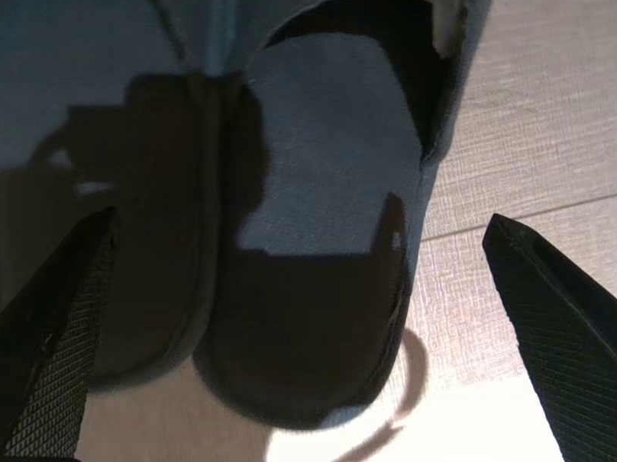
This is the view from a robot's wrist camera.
I'm trying to tell which is farther from the camera, pixel (119, 383) or pixel (366, 150).
Pixel (366, 150)
camera to pixel (589, 52) distance pls
Approximately 0.241m
What's the z-distance of pixel (46, 115) from the camera?
Approximately 0.171m
what depth is pixel (199, 136) at
Approximately 0.179m
